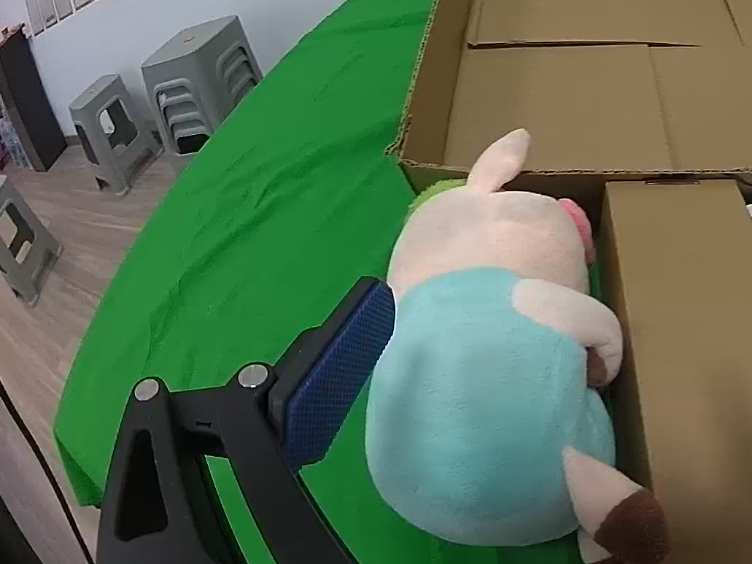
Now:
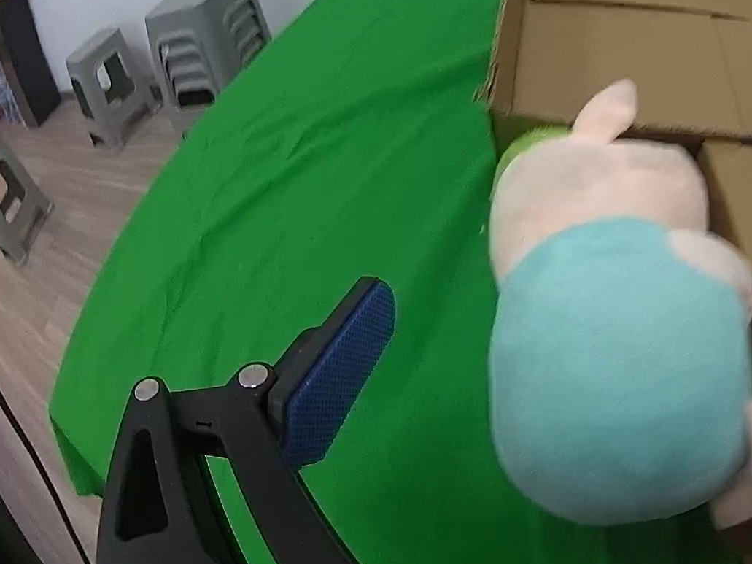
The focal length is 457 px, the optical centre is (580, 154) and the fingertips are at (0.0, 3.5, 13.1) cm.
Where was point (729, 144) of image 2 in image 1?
[632, 183]
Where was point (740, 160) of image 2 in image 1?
[640, 199]
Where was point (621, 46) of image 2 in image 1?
[555, 86]
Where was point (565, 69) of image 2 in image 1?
[495, 115]
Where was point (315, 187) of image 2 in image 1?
[276, 233]
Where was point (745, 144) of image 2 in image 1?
[649, 182]
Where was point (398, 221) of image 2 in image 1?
[343, 263]
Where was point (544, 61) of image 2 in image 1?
[471, 107]
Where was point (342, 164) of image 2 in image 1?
[300, 211]
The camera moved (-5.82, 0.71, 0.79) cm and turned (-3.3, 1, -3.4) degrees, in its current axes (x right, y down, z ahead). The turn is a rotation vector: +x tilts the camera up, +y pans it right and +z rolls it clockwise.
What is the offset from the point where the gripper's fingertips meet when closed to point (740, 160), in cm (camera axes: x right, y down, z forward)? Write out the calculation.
In image 1: (640, 199)
Lens distortion: small
With the camera's turn undone = (640, 199) rotated by (3.3, -1, 3.4) degrees = (630, 176)
Disparity in x = 630 - 740 = -110 px
Pixels from centre = 630 - 580 = 50 px
Depth = (focal length * move right - pixels from centre * move ahead) / disparity = (457 * (-5.82) - 50 * 0.79) / (-110) = (-2659.74 - 39.5) / (-110) = -2699.24 / (-110) = 24.5 cm
Right of the camera ~ 9.0 cm
Down from the camera ~ 0.3 cm
From the fingertips = (right, down, depth) - fingertips = (9.0, 0.3, 24.5) - (0.0, 3.5, 13.1) = (9.0, -3.2, 11.4) cm
Between the fingers? no
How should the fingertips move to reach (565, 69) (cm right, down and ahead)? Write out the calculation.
In image 1: (495, 115)
Lens distortion: small
With the camera's turn undone = (495, 115) rotated by (3.3, -1, 3.4) degrees = (489, 83)
Disparity in x = 489 - 565 = -76 px
Pixels from centre = 489 - 580 = -91 px
Depth = (focal length * move right - pixels from centre * move ahead) / disparity = (457 * (-5.82) - (-91) * 0.79) / (-76) = (-2659.74 - (-71.89)) / (-76) = -2587.85 / (-76) = 34.1 cm
Right of the camera = (x - centre x) * depth / focal length = (565 - 580) * 34.1 / 457 = -1.1 cm
Down from the camera = (y - centre y) * depth / focal length = (69 - 154) * 34.1 / 457 = -6.3 cm
From the fingertips = (right, down, depth) - fingertips = (-1.1, -6.3, 34.1) - (0.0, 3.5, 13.1) = (-1.1, -9.8, 21.0) cm
Between the fingers? no
